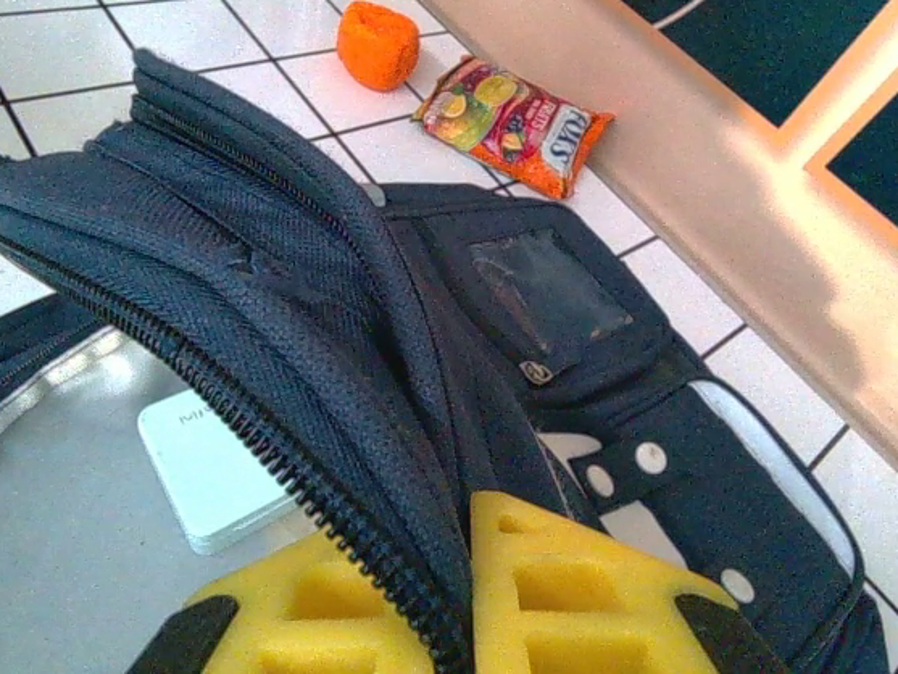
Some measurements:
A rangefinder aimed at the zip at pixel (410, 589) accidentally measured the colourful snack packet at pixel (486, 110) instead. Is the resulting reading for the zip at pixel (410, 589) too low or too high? too high
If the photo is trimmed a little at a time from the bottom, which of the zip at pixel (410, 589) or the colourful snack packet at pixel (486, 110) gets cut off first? the zip
